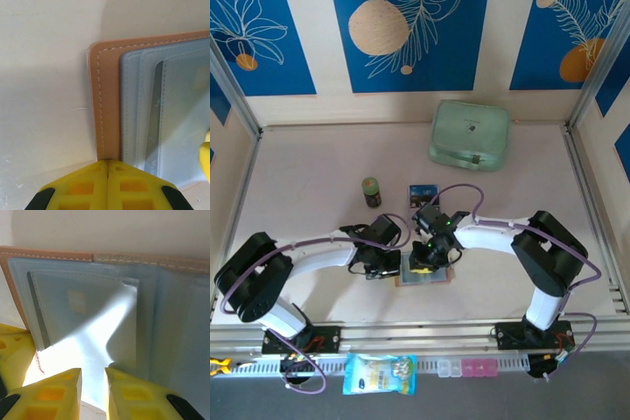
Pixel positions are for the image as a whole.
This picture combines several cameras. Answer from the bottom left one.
Q1. Alignment to the open wallet @ (179, 310), two components please: lateral and vertical. In m, please. Just the number. Use signs: + is right and up.
A1. (+0.029, +0.048)

